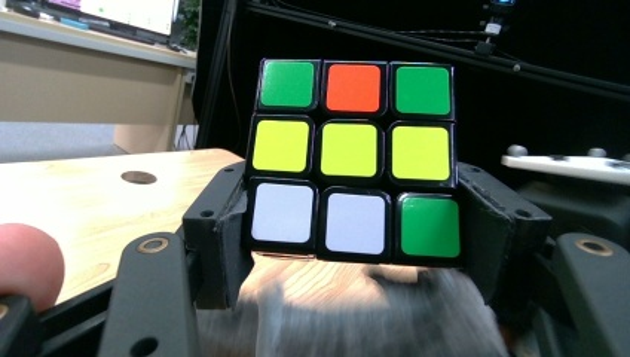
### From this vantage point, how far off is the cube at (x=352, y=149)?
I'd estimate 9.1 cm.

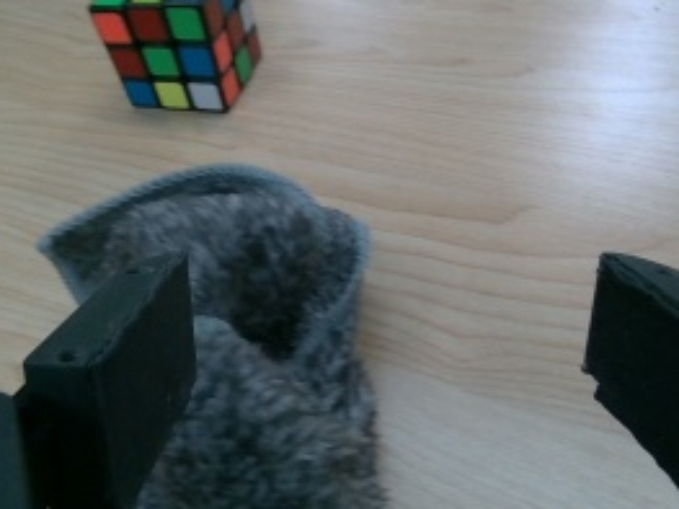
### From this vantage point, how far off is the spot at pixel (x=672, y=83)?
I'd estimate 26.2 cm.

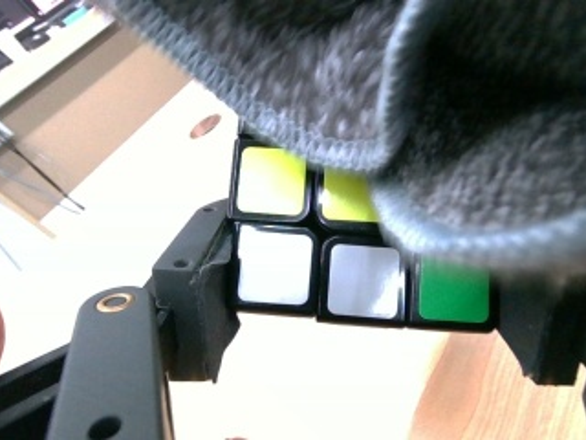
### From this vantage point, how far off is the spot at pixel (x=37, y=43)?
I'd estimate 145.0 cm.

